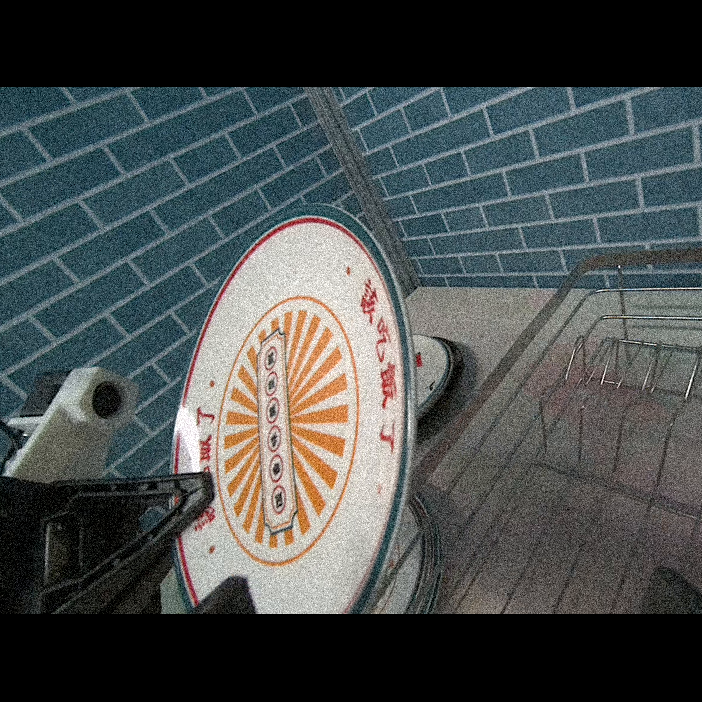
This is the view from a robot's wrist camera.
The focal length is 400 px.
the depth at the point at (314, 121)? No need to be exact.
0.77 metres.

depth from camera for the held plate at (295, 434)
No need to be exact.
0.19 metres.

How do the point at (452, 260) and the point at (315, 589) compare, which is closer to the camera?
The point at (315, 589).

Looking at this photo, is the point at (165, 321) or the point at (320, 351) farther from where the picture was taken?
The point at (165, 321).

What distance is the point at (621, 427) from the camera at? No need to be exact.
0.32 metres.

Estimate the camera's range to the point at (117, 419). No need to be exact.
0.28 metres.

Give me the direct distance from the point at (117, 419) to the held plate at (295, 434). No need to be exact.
0.15 metres.

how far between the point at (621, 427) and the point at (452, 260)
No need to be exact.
0.51 metres.

